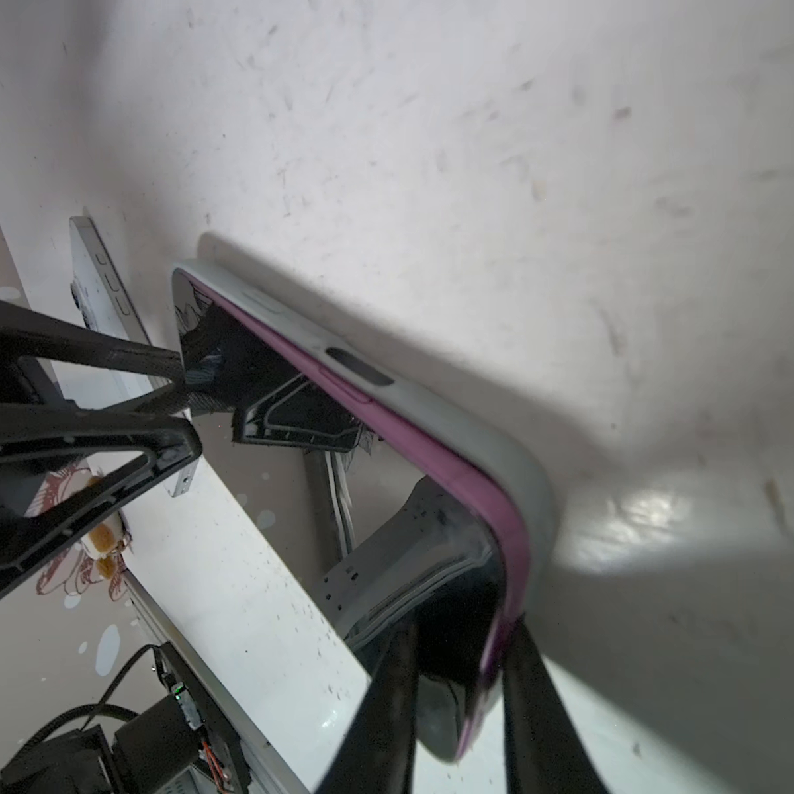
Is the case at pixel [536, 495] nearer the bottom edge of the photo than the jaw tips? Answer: No
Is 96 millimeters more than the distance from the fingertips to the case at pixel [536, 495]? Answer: Yes
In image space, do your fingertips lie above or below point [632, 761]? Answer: Above
